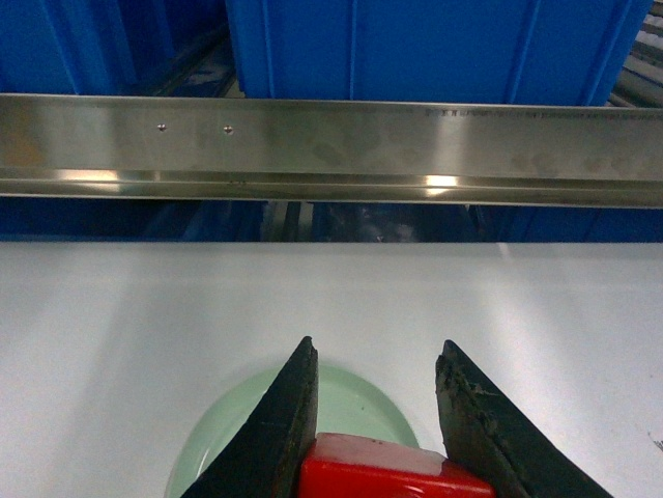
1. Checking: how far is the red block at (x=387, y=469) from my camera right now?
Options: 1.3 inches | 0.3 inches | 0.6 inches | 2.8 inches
2.8 inches
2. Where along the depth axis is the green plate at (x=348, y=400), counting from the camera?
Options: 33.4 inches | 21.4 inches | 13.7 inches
13.7 inches
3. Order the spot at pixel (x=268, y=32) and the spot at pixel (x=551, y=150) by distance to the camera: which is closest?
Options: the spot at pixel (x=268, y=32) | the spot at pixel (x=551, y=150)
the spot at pixel (x=268, y=32)
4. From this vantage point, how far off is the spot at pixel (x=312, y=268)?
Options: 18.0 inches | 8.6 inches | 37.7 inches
18.0 inches
